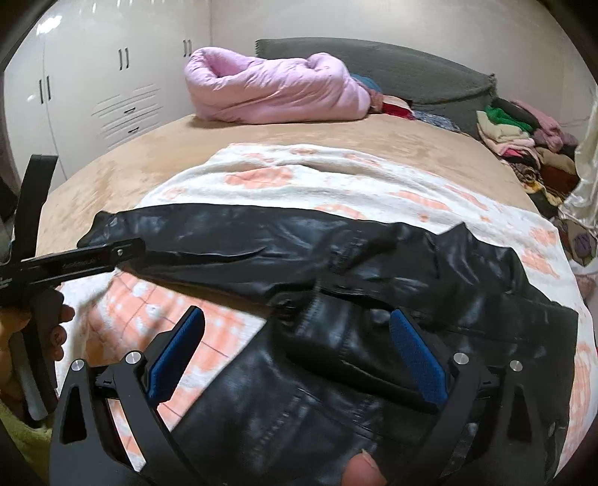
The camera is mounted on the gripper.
**Question:** Is the spot at pixel 294,387 nearer than 300 mm to the camera or not? Write 1 for yes and 0 for no.
**Answer:** 1

**Question:** Could you estimate how far the spot at pixel 172,317 is from the camera? Use a full sentence.
**Answer:** The spot at pixel 172,317 is at a depth of 210 mm.

**Question:** What's the range from the camera to the spot at pixel 185,179? Use a full sentence.
**Answer:** The z-distance from the camera to the spot at pixel 185,179 is 439 mm.

**Question:** distance camera the spot at pixel 295,131
Use a full sentence.
**Answer:** Looking through the camera, the spot at pixel 295,131 is about 749 mm away.

**Question:** Which is the more distant of the spot at pixel 290,135 and the spot at pixel 413,212? Use a full sentence.
**Answer:** Between the spot at pixel 290,135 and the spot at pixel 413,212, the more distant from the lens is the spot at pixel 290,135.

